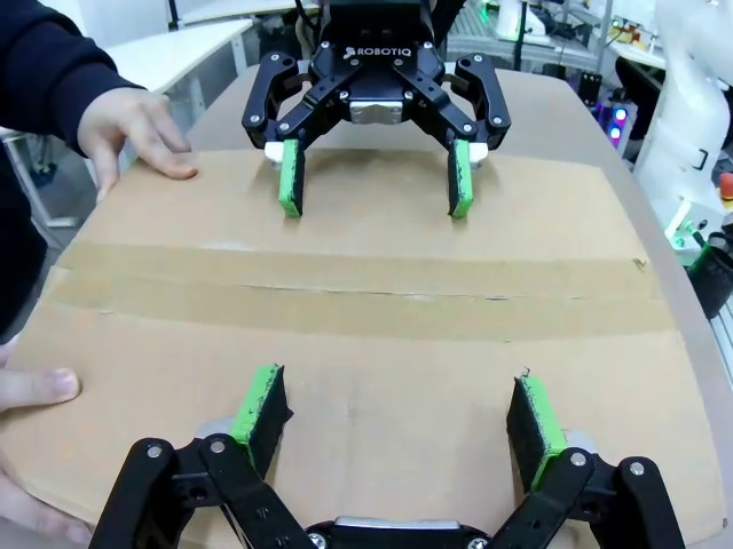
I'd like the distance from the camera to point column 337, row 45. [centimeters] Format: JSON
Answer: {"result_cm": 20.4}
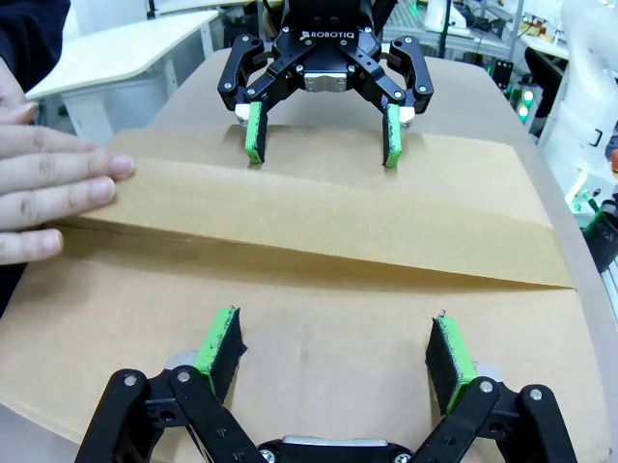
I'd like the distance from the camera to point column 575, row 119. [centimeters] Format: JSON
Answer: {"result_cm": 48.1}
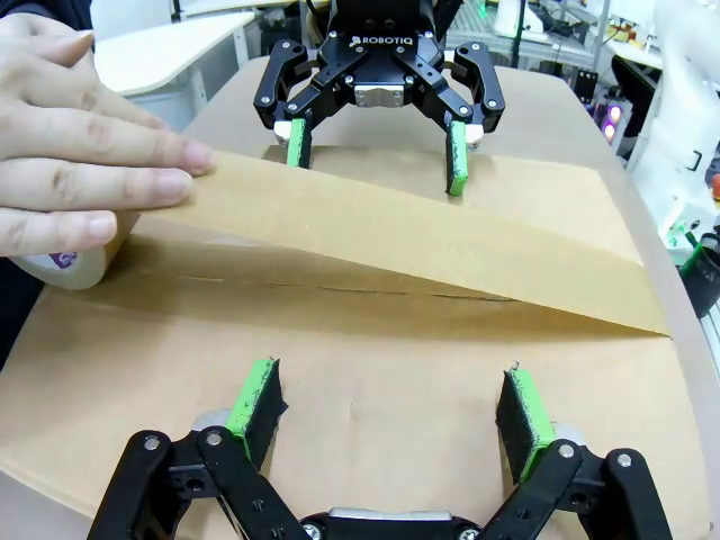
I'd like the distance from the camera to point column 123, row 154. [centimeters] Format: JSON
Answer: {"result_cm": 13.8}
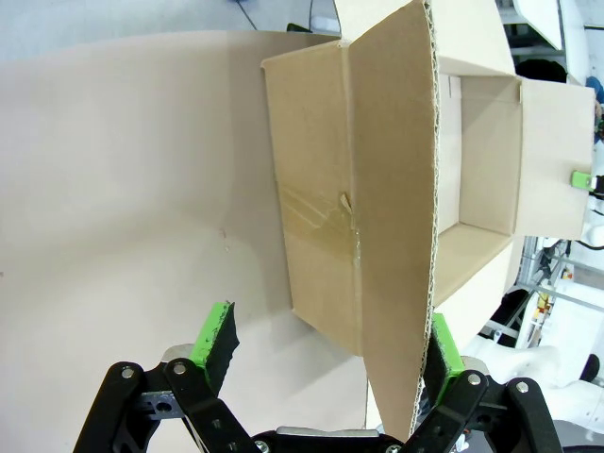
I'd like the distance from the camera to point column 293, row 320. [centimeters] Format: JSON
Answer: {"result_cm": 36.0}
